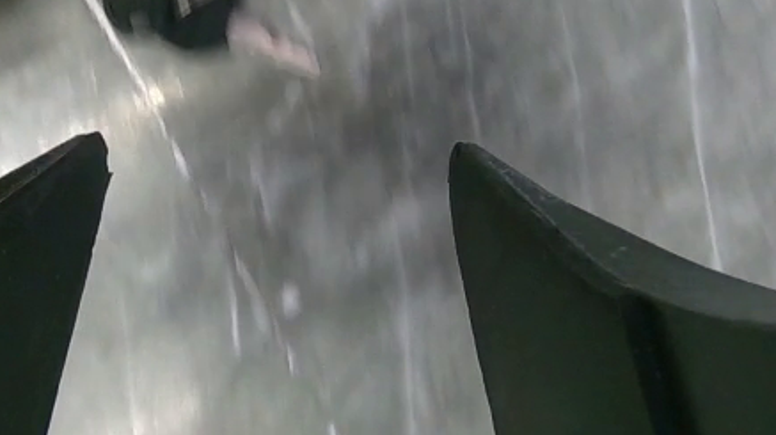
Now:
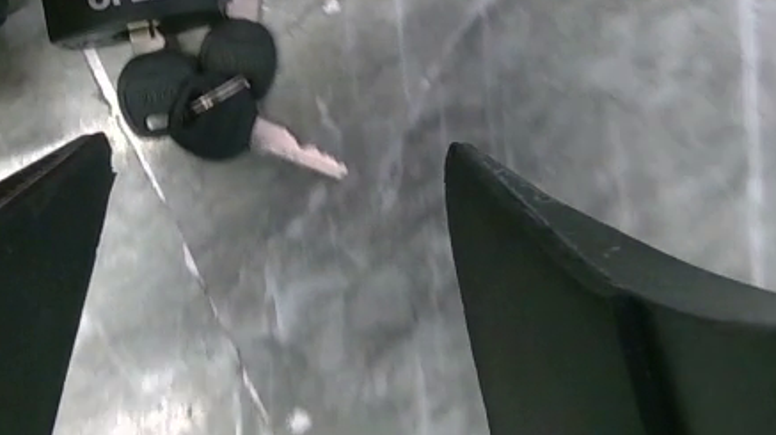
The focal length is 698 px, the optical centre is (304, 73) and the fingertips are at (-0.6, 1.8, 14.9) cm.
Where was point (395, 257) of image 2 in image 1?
[369, 146]
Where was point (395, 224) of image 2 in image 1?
[367, 115]
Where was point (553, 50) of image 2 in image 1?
out of view
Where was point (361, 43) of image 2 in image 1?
out of view
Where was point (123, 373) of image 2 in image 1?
[123, 263]
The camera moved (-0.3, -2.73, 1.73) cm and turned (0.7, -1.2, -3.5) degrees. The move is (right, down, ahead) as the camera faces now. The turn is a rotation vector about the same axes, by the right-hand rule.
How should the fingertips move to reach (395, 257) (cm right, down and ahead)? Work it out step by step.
Same point in image 1: (369, 146)
Lens distortion: small
Corrected for the turn = (369, 146) rotated by (-0.7, 1.2, 3.5) degrees = (379, 159)
Parallax in y = 159 - 257 = -98 px
Pixels from centre = 159 - 73 = 86 px
Depth = (focal length * move down - pixels from centre * move ahead) / parallax = (698 * (-2.73) - 86 * 1.73) / (-98) = (-1905.54 - 148.78) / (-98) = -2054.32 / (-98) = 21.0 cm
Right of the camera = (x - centre x) * depth / focal length = (395 - 304) * 21.0 / 698 = 2.7 cm
Down from the camera = (y - centre y) * depth / focal length = (257 - 73) * 21.0 / 698 = 5.5 cm
From the fingertips = (right, down, depth) - fingertips = (2.7, 5.5, 21.0) - (-0.6, 1.8, 14.9) = (3.3, 3.7, 6.1) cm
Between the fingers? no
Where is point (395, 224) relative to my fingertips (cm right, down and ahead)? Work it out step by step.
Same point in image 1: (367, 115)
Lens distortion: small
Corrected for the turn = (367, 115) rotated by (-0.7, 1.2, 3.5) degrees = (379, 128)
Parallax in y = 128 - 224 = -96 px
Pixels from centre = 128 - 73 = 55 px
Depth = (focal length * move down - pixels from centre * move ahead) / parallax = (698 * (-2.73) - 55 * 1.73) / (-96) = (-1905.54 - 95.15) / (-96) = -2000.69 / (-96) = 20.8 cm
Right of the camera = (x - centre x) * depth / focal length = (395 - 304) * 20.8 / 698 = 2.7 cm
Down from the camera = (y - centre y) * depth / focal length = (224 - 73) * 20.8 / 698 = 4.5 cm
From the fingertips = (right, down, depth) - fingertips = (2.7, 4.5, 20.8) - (-0.6, 1.8, 14.9) = (3.3, 2.7, 5.9) cm
Between the fingers? no
